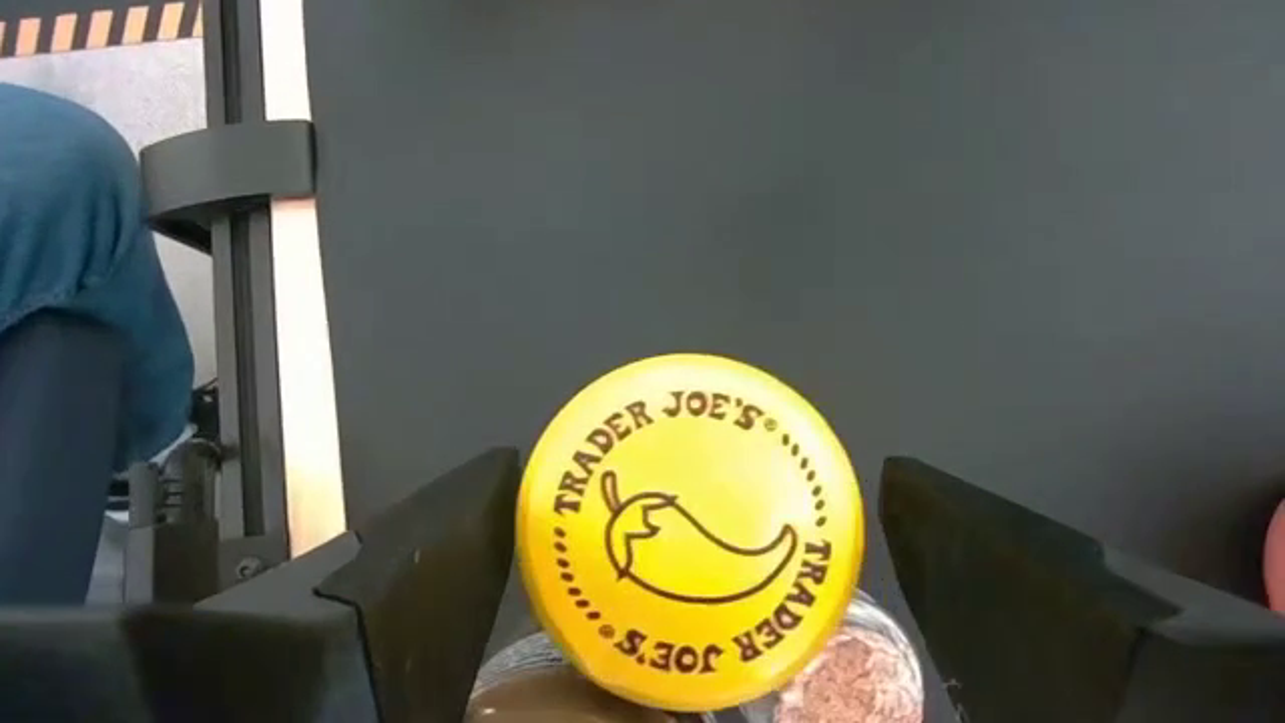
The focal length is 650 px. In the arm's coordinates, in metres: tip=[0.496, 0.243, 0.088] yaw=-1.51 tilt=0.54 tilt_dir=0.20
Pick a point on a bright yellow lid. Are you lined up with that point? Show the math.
Bright yellow lid: at (693, 533)
Where the gripper would land: (707, 474)
Offset right in the image ≈ -0.001 m
Offset up in the image ≈ -0.008 m
Image right, in the arm's axes = (cos(yaw), sin(yaw)) = (cos(-1.51), sin(-1.51)) = (0.061, -0.998)
Image up, in the arm's axes = (-sin(yaw), cos(yaw)) = (0.998, 0.061)
Move = offset right × image right + offset up × image up = -0.001 × (0.061, -0.998) + (-0.008) × (0.998, 0.061) = (-0.008, 0.001) m
Target = tip + move = (0.496, 0.243) + (-0.008, 0.001) = (0.488, 0.244) m
Length of the move = √((-0.008)² + 0.001²) = 0.008 m
Lined up (within 0.02 m)? 0.008 < 0.02, so yes
